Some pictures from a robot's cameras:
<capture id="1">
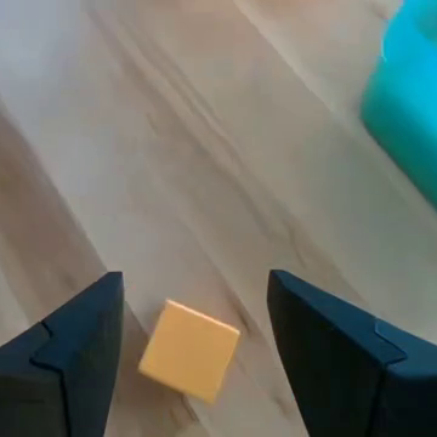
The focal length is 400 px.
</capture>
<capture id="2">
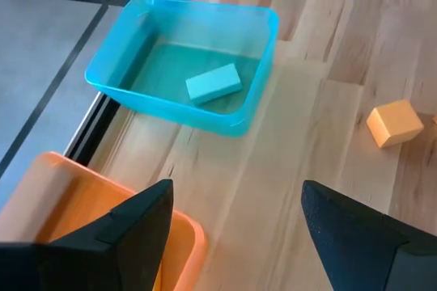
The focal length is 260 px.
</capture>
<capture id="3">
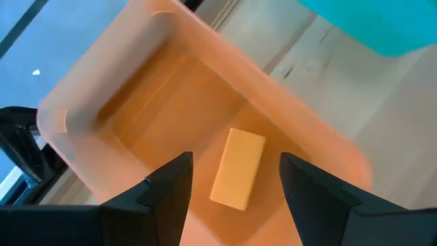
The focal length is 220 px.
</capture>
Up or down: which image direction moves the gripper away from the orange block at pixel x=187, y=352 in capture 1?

up

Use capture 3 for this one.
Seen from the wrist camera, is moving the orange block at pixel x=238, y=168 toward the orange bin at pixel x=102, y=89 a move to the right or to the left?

left

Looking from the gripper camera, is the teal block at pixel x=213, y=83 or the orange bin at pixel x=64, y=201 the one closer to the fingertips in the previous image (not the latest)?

the teal block

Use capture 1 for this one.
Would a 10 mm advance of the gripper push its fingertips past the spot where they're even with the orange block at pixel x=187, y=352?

no

